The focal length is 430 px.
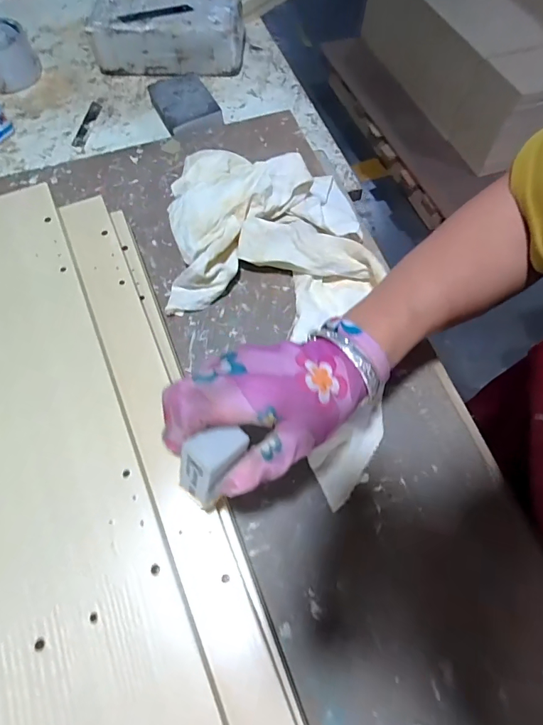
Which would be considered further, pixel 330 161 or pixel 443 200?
pixel 443 200

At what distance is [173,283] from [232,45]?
38.7 cm

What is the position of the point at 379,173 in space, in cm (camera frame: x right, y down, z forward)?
(47.3, -82.6, 185.8)

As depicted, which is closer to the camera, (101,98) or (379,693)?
(379,693)

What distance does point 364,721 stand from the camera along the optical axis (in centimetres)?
28.4

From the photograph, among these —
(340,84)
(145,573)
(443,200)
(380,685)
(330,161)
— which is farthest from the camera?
(340,84)

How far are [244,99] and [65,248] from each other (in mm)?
376

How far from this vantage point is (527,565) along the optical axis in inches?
12.65

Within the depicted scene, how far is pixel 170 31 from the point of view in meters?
0.579

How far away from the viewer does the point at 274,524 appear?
1.105 feet

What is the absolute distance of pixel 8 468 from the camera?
11.91 inches

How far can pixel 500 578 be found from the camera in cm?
31.9

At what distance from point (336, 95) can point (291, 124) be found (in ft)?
5.795

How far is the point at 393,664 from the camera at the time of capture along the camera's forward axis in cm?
29.8

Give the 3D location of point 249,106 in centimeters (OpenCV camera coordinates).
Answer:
(-3.0, -35.7, 58.9)

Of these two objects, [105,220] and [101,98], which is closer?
[105,220]

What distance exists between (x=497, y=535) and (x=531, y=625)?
0.195 ft

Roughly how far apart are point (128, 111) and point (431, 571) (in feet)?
2.172

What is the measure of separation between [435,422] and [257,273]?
0.223 metres

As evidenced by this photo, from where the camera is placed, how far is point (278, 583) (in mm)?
319

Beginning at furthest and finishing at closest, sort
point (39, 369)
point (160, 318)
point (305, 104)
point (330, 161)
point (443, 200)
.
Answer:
point (443, 200), point (305, 104), point (330, 161), point (160, 318), point (39, 369)

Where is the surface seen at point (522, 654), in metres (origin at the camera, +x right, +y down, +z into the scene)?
(0.173, 0.201, 0.301)

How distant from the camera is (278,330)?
0.412 meters
